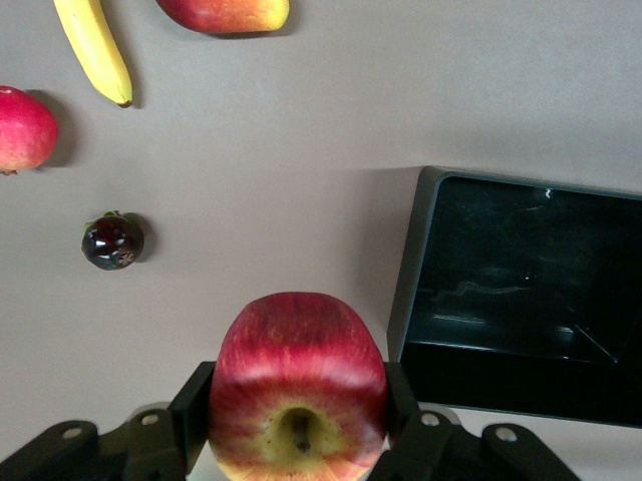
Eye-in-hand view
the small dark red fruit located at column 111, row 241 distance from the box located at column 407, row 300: 0.314 m
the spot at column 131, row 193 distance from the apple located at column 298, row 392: 0.396 m
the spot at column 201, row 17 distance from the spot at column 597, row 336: 0.570 m
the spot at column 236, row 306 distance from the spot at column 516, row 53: 0.415 m
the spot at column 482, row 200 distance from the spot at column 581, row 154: 0.112 m
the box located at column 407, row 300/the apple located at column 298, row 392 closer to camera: the apple
